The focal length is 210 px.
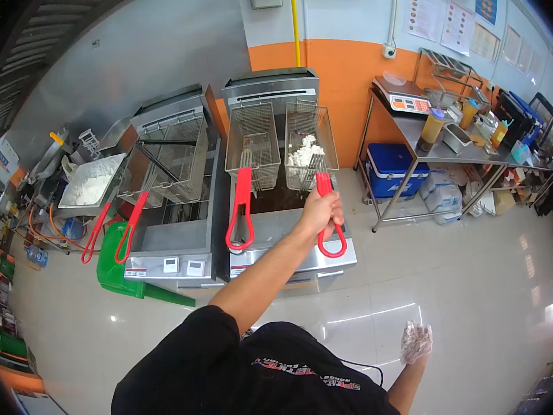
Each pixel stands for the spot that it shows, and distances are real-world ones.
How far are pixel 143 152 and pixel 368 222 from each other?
62.37 inches

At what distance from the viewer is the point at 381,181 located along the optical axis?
4.959 ft

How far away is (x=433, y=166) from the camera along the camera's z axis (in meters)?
1.478

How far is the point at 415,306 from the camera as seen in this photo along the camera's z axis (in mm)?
1194

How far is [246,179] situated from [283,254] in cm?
17.9

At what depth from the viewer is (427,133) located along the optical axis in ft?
2.504

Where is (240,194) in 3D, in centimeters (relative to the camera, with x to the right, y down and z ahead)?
(-7.2, -2.6, 41.7)

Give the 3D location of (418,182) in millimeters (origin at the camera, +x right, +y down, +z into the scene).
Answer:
(1267, -229, 1582)

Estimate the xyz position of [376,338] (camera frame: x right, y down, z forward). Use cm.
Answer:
(69.2, 90.7, 114.3)

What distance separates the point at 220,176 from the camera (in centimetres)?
82.6

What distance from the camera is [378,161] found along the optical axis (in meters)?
1.452

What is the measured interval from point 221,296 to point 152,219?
749 millimetres

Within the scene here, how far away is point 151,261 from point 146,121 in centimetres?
60.9

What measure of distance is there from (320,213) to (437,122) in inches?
33.38

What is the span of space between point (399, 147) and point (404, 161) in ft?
0.396

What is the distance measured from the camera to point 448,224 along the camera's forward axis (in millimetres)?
1390

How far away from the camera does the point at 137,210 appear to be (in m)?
0.446

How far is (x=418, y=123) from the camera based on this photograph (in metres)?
1.437
